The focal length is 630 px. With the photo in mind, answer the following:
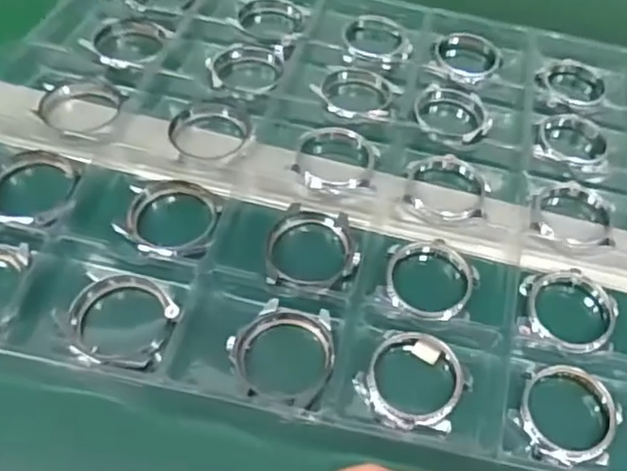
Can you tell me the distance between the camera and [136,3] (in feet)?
1.470

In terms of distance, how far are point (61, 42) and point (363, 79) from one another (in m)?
0.188

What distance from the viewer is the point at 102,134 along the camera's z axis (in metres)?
0.360

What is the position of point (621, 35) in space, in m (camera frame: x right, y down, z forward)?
(0.400, -0.257, 0.796)

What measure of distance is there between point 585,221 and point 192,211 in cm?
21.3

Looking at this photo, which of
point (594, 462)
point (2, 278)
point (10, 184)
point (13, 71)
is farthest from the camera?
point (13, 71)

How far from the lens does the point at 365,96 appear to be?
40.9cm

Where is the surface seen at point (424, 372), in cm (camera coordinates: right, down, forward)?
(5.3, 6.4, 28.9)

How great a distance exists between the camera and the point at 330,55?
1.397 feet

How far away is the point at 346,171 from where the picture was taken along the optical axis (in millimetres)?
357

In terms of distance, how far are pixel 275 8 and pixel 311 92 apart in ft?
0.303

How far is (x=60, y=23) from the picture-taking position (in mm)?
426

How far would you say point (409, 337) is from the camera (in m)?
0.291

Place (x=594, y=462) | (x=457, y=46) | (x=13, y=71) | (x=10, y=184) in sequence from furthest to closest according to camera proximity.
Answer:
(x=457, y=46)
(x=13, y=71)
(x=10, y=184)
(x=594, y=462)

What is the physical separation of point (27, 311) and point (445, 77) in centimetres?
28.2

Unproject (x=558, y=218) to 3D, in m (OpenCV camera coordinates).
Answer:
(0.137, -0.009, 0.339)

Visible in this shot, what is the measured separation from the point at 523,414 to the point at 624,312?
0.094m

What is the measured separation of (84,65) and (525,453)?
342 millimetres

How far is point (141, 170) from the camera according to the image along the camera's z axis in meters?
0.359

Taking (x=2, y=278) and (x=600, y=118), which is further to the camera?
(x=600, y=118)

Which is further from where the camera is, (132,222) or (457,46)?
(457,46)

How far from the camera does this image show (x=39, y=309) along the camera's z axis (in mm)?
308

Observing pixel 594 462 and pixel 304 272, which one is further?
pixel 304 272
